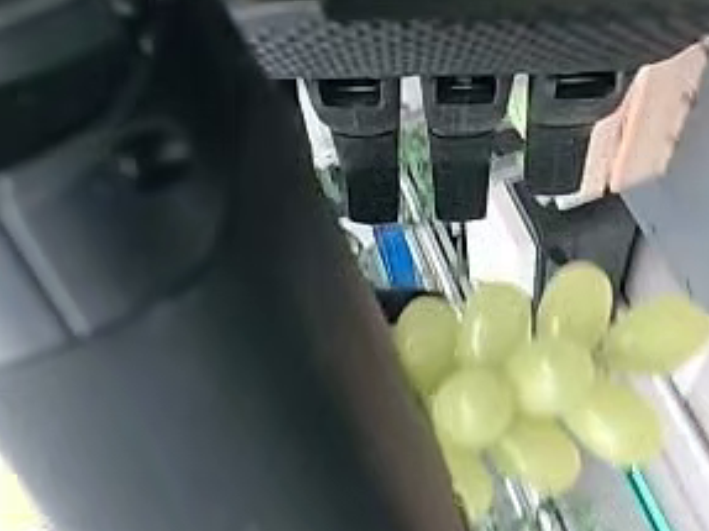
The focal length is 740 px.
what's the real distance pixel x=408, y=45 to pixel x=643, y=322
About 14.7 cm
Depth estimate for pixel x=408, y=45, please.
About 8.7 cm
Guess how far pixel x=485, y=435 is from the lens.
About 20.1 cm
Report the depth value at pixel x=317, y=223.
About 6.3 cm
Estimate the distance that separates pixel x=223, y=45 and pixel x=485, y=435.
About 16.3 cm
How far does the camera sit from pixel x=618, y=438?
About 19.1 cm
